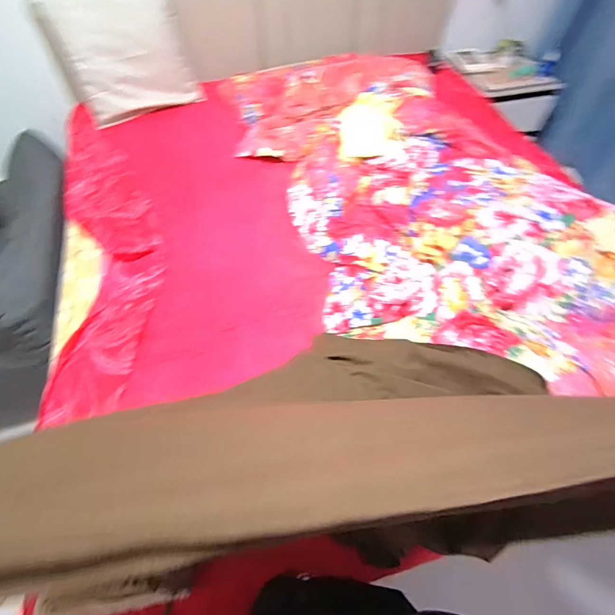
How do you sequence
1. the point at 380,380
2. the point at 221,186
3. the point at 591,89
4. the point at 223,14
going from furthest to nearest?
the point at 591,89 → the point at 223,14 → the point at 221,186 → the point at 380,380

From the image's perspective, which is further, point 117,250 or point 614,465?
point 117,250

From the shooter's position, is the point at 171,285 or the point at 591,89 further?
the point at 591,89

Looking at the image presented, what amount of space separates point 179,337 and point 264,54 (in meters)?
1.38

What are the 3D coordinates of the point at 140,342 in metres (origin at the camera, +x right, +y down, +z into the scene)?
(-0.446, 0.094, 0.989)

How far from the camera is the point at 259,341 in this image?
3.321ft

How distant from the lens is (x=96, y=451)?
1.653 ft

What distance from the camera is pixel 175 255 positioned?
114.7 cm

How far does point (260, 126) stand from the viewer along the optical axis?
143.1 cm

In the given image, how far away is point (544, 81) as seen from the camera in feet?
6.00

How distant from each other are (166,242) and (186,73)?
847 mm

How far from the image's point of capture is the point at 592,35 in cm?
171.5

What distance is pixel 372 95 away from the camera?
1.46 metres

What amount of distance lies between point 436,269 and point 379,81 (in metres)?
0.85

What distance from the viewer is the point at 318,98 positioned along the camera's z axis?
146.0cm

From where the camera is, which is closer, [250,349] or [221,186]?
[250,349]

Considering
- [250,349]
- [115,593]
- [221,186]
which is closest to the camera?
[115,593]

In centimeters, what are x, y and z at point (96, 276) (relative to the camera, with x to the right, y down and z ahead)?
(-65.6, -9.8, 114.9)

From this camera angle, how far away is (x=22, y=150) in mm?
1399

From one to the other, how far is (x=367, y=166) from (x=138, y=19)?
3.291 feet

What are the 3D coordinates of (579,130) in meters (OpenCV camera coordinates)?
(1.332, -0.867, 1.905)

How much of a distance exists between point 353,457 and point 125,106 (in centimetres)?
164.3

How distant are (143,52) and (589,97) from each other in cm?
197.1
